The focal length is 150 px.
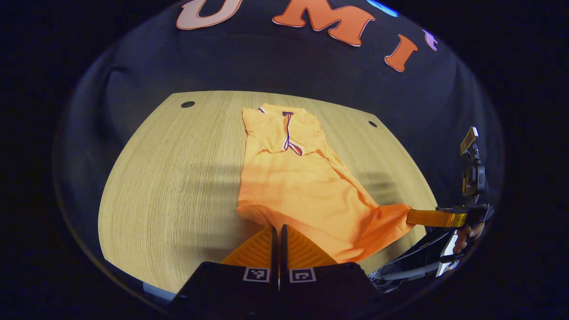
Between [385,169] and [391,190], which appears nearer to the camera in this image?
[391,190]

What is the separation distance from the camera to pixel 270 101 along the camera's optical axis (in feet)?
1.853

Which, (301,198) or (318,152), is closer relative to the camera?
(301,198)

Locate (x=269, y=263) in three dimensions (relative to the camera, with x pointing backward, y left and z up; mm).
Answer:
(-79, 9, -80)

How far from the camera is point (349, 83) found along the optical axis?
571 millimetres

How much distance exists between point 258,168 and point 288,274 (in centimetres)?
26.5

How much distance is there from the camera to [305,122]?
47.3cm

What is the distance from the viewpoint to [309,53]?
45.0cm

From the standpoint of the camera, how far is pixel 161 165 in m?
0.255

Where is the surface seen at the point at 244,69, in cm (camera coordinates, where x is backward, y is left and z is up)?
(-49.3, 15.6, 42.3)

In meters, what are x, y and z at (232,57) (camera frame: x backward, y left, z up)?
(-0.429, 0.193, 0.458)

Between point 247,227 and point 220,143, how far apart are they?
23.7 cm

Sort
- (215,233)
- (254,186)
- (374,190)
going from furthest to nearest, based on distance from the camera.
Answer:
(374,190) → (254,186) → (215,233)

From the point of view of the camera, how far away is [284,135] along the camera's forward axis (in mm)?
401

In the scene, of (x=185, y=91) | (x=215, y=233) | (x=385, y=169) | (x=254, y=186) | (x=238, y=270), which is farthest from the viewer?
(x=185, y=91)

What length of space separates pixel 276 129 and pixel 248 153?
0.130 m

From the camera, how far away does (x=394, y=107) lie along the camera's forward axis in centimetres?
67.8

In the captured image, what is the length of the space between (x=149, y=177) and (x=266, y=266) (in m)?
0.322

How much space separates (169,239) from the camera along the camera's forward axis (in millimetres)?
163

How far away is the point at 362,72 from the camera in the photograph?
50.1cm

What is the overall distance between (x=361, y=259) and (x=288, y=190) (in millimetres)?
210

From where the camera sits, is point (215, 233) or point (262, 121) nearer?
point (215, 233)

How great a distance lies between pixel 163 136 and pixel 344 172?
1.639ft
